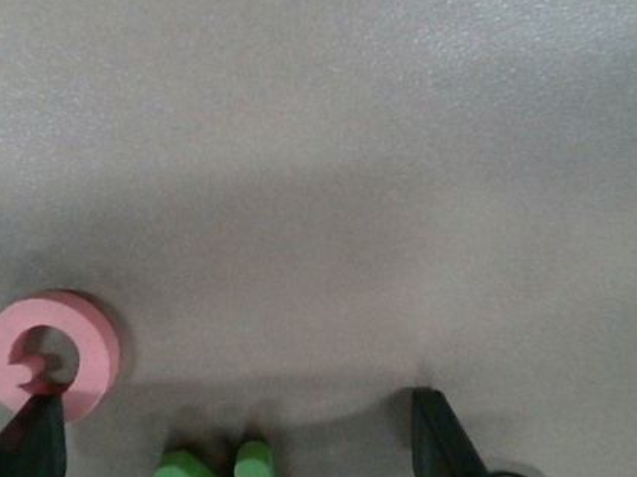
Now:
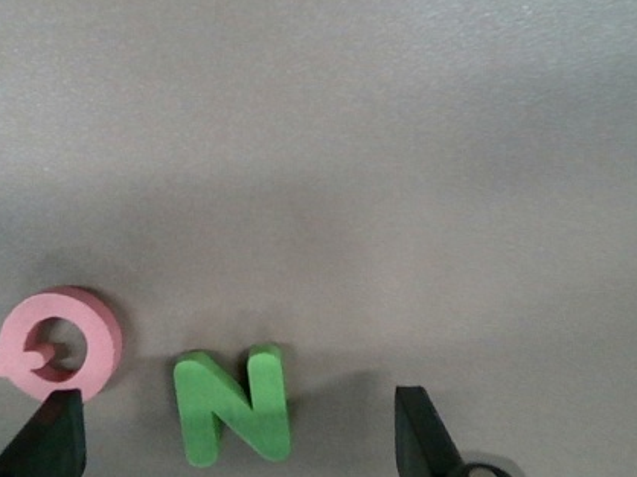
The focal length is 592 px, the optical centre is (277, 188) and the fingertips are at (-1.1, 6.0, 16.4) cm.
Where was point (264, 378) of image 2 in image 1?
out of view
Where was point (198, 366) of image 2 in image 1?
[180, 472]
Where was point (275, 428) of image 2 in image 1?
out of view
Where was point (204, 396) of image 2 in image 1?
out of view
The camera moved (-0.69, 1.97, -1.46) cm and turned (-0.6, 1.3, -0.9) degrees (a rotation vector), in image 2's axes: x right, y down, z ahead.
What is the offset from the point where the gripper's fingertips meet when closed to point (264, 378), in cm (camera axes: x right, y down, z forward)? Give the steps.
Match in image 1: out of view, so can't triangulate
Depth by eye ~ 15.8 cm
Right of the camera = (x - centre x) * depth / focal length = (264 - 277) * 15.8 / 592 = -0.3 cm
Down from the camera = (y - centre y) * depth / focal length = (378 - 188) * 15.8 / 592 = 5.1 cm
From the fingertips = (right, down, depth) - fingertips = (-0.3, 5.1, 15.8) - (-1.1, 6.0, 16.4) = (0.8, -0.9, -0.6) cm
If I closed now, would that point be between the fingertips? yes
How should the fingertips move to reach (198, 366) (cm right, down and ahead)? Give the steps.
Match in image 1: (180, 472)
Lens distortion: small
With the camera's turn undone = (180, 472) rotated by (0.6, -1.3, 0.9) degrees = (162, 464)
Parallax in y = 464 - 366 = 98 px
Pixels from centre = 464 - 188 = 276 px
Depth = (focal length * move down - pixels from centre * move ahead) / parallax = (592 * 1.97 - 276 * (-1.46)) / 98 = (1166.24 - (-402.96)) / 98 = 1569.2 / 98 = 16.0 cm
Right of the camera = (x - centre x) * depth / focal length = (198 - 277) * 16.0 / 592 = -2.1 cm
Down from the camera = (y - centre y) * depth / focal length = (366 - 188) * 16.0 / 592 = 4.8 cm
From the fingertips = (right, down, depth) - fingertips = (-2.1, 4.8, 16.0) - (-1.1, 6.0, 16.4) = (-1.0, -1.2, -0.4) cm
If I closed now, would that point be between the fingertips? maybe
